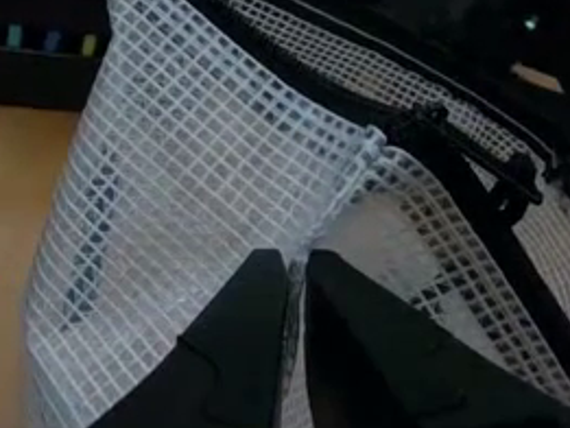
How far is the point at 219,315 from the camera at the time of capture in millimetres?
80

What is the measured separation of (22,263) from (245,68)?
258mm

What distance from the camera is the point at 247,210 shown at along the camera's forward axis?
136 millimetres

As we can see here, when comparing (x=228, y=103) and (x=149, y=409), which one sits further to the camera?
(x=228, y=103)

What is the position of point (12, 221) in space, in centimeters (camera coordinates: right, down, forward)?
(-14.9, 0.4, 37.5)

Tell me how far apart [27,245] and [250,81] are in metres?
0.27

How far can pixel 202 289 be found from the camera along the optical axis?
0.14 metres

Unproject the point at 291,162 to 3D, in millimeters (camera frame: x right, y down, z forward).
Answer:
(1, -10, 133)

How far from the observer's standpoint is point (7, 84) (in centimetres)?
44.4

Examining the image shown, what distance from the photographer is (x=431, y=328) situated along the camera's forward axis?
79mm

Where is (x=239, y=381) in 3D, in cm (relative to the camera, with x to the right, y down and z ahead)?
(-0.4, 1.5, 6.6)

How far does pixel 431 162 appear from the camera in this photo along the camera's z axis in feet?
0.43

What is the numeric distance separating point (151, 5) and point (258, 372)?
0.326ft

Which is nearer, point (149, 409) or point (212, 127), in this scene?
point (149, 409)

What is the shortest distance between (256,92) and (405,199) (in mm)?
34

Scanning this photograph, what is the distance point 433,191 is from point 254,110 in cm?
3.7

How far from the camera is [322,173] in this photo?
130 mm

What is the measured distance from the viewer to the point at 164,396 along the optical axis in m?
0.06

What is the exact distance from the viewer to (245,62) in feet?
0.45

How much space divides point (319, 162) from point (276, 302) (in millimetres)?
51
